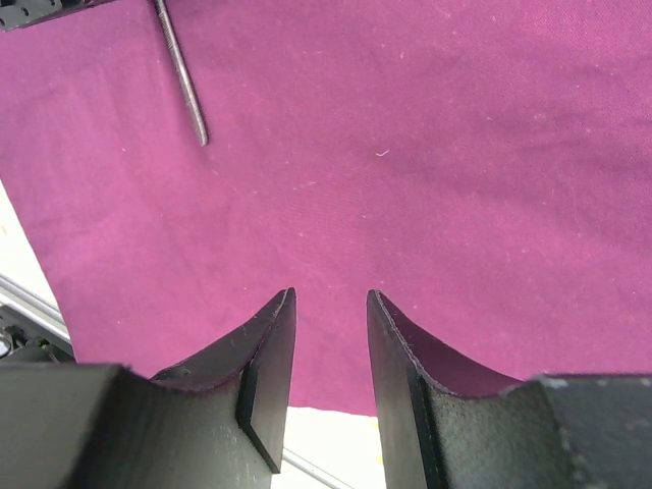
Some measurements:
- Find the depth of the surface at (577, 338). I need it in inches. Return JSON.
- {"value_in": 8.9}
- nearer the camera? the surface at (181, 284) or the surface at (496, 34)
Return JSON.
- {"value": "surface at (496, 34)"}
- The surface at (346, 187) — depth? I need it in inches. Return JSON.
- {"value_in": 9.9}
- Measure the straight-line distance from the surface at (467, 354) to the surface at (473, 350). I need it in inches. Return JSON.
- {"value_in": 0.2}
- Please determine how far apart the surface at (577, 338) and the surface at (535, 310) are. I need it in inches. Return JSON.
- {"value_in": 1.1}
